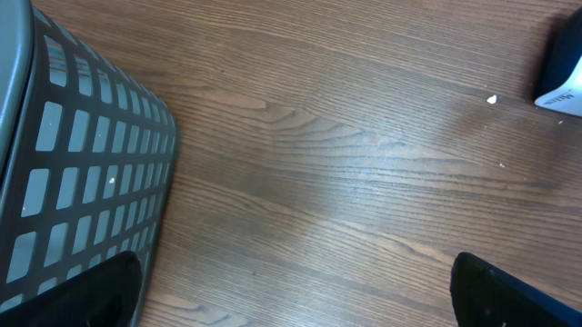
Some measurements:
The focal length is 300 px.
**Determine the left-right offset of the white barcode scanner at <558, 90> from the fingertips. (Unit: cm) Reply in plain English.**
I need to move sideways to line up with the white barcode scanner at <558, 90>, and the move is 29.7 centimetres right.

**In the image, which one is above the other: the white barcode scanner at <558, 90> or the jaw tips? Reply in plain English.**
The white barcode scanner at <558, 90> appears above the jaw tips in the image.

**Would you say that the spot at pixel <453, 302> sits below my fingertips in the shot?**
Yes.

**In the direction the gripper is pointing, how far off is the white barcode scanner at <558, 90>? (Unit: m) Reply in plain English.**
Along the gripper's pointing direction, the white barcode scanner at <558, 90> lies ahead of the fingertips by 0.259 metres.

